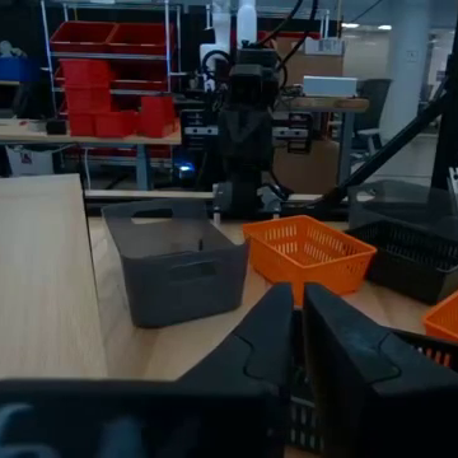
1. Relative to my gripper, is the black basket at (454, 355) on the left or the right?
Right
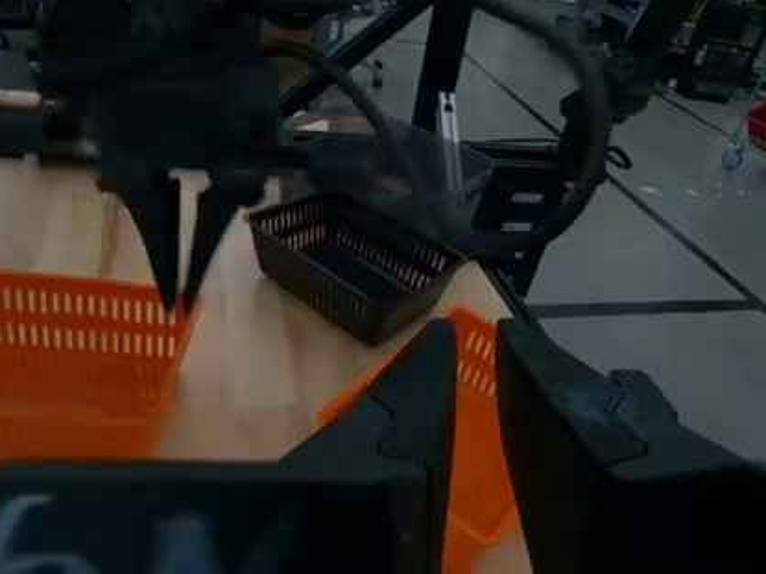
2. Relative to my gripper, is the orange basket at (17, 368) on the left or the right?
Left
